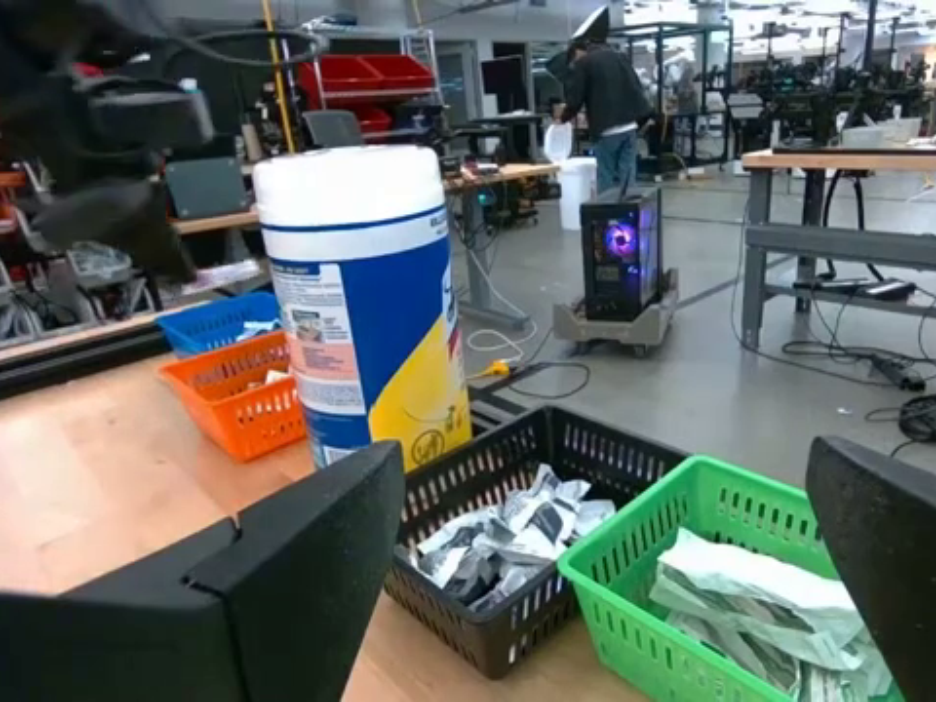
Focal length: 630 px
> Where does the orange bin at (248, 412) sit, left or right, with respect to the gripper? Answer in a sentence.
The orange bin at (248, 412) is positioned to the gripper's left.
> What's the forward offset of the green bin at (732, 506) from the fingertips along the tool axis, in mm? Answer in a sentence.
The remaining forward travel before the fingers are even with the green bin at (732, 506) is 174 millimeters.
> Is the green bin at (732, 506) positioned to the left or right of the gripper in this frame? Answer in a sentence.
To line up with the green bin at (732, 506), the gripper must shift right.
